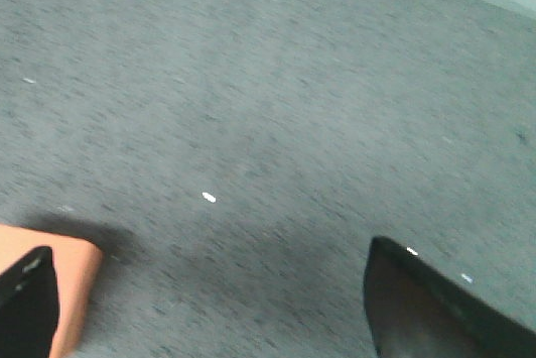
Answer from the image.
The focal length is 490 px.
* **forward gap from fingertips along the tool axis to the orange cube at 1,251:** 0.116 m.
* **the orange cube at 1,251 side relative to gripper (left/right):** Left.
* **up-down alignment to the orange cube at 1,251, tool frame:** 0.067 m down.
